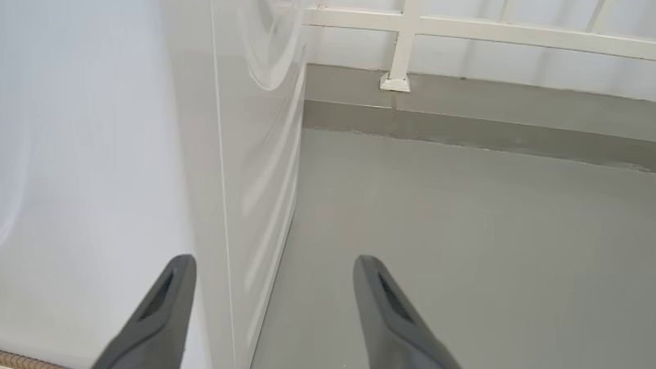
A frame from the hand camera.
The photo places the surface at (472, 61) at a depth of 121.2 centimeters.
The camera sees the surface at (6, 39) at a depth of 17.2 centimeters.
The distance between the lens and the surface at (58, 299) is 25.4 centimeters.
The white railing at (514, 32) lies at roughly 105.7 centimeters from the camera.
